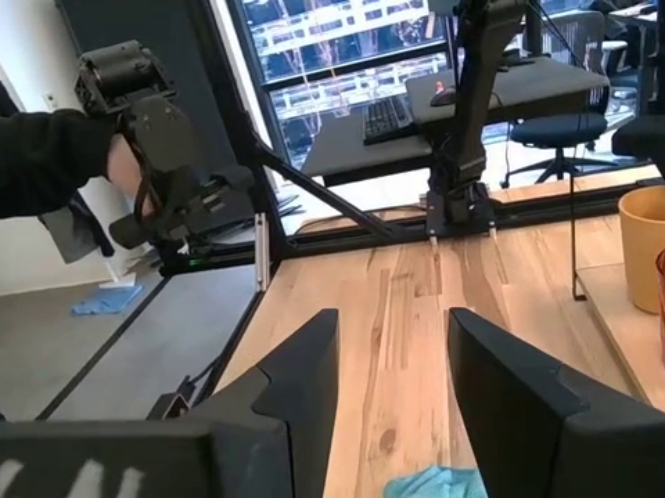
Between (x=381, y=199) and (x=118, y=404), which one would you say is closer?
(x=381, y=199)

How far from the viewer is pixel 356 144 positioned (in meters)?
1.37

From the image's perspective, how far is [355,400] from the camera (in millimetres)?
549

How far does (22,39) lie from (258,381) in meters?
3.52

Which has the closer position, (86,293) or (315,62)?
(86,293)

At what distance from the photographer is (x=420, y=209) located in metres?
0.99

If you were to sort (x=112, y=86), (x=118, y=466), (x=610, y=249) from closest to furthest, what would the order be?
(x=118, y=466) → (x=112, y=86) → (x=610, y=249)

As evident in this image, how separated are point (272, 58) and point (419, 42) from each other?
1.31m

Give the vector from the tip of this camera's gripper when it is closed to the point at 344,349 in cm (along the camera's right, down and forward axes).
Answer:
(0.1, 12.4, 53.3)

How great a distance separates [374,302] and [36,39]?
3.18 metres

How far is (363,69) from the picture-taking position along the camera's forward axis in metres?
3.98

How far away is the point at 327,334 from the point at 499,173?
3226 mm

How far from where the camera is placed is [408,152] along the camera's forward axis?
3.938 feet

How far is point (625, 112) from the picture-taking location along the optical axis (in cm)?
316.2

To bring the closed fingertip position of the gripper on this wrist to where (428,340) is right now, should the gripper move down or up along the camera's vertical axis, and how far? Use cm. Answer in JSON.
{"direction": "down", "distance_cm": 10.7}

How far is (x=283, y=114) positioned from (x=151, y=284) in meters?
2.06

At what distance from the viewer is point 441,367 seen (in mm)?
561

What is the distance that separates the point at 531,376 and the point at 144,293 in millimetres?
3288

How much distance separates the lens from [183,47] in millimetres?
3286

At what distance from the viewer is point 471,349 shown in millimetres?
86

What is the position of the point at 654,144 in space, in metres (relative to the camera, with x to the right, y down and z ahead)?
(0.314, -0.102, 0.417)

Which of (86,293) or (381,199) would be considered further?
(86,293)

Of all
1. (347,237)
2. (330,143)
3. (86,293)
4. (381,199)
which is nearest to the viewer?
(347,237)

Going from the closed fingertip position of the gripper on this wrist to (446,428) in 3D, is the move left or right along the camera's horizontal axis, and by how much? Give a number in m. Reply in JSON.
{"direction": "right", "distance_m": 0.107}

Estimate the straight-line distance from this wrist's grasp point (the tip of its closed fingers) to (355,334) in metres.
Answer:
0.57

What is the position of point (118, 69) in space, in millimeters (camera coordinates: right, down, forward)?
(-187, -157, 402)

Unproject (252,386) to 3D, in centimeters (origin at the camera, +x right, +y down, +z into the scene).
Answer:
(-1.2, 2.0, 6.7)
